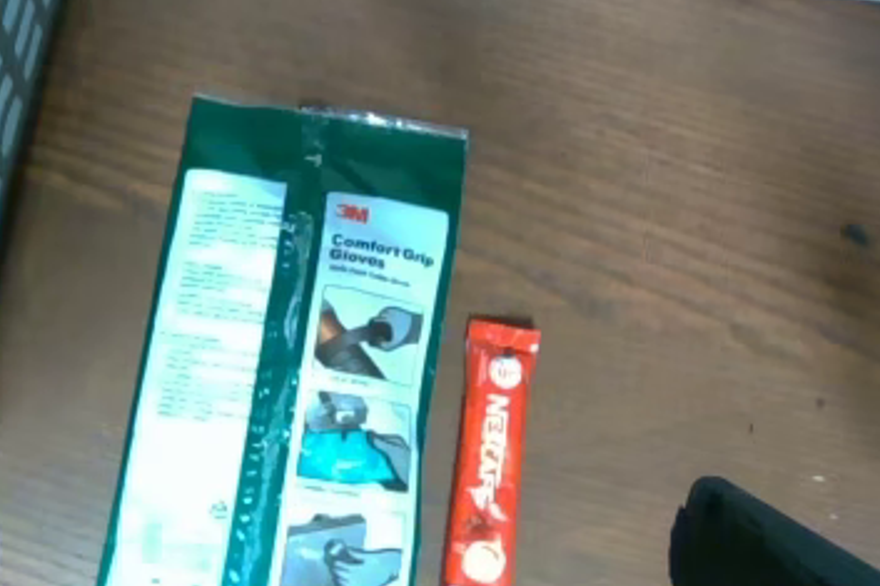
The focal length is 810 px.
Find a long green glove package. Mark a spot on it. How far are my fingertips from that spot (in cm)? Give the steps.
Where the fingertips would meet: pixel (319, 521), depth ≈ 9.5 cm
Long green glove package: pixel (258, 559), depth ≈ 34.3 cm
Ahead = object depth − fingertip depth = 34.3 − 9.5 = 24.8 cm
Right of the fingertips ≈ -2.8 cm
Down from the fingertips ≈ 10.4 cm
Straight-line distance = √(ahead² + right² + down²) = √(24.8² + (-2.8)² + 10.4²) = 27.0 cm
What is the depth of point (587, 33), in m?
0.431
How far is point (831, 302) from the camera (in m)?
0.401
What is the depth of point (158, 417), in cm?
35.9
